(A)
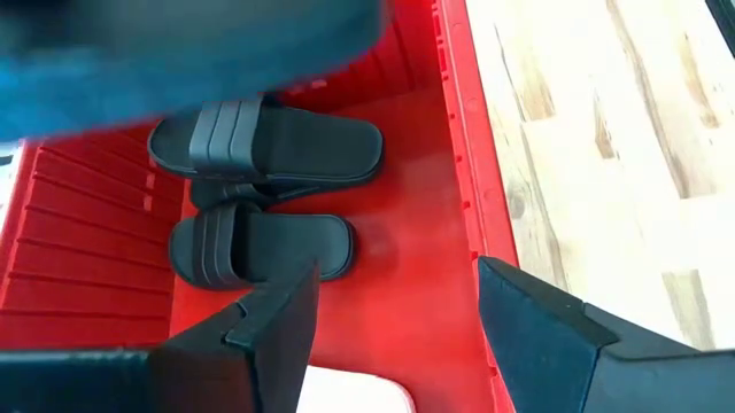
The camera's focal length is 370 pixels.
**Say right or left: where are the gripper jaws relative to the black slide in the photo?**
Right.

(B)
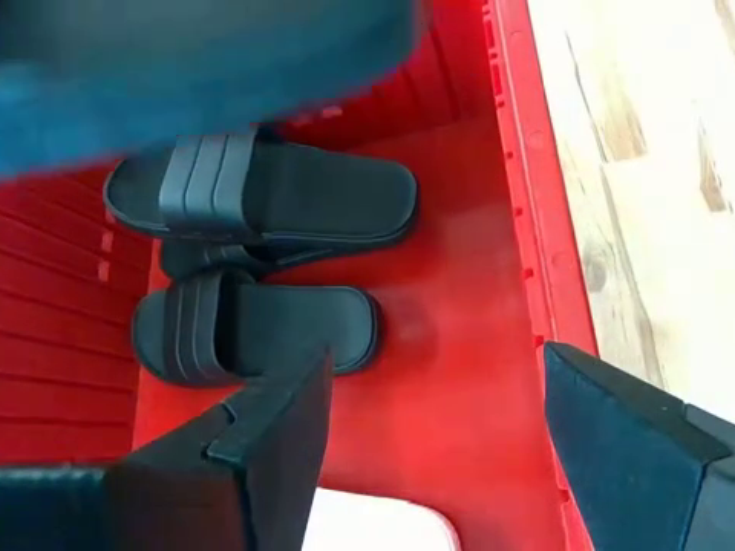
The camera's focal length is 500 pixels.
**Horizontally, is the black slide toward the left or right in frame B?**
Left.

